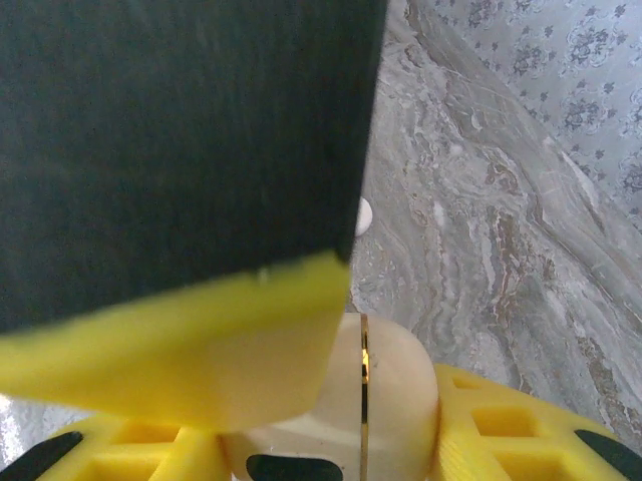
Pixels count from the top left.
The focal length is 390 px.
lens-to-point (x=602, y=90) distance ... 51.1 cm
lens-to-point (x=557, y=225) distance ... 47.3 cm
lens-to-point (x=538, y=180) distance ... 50.6 cm
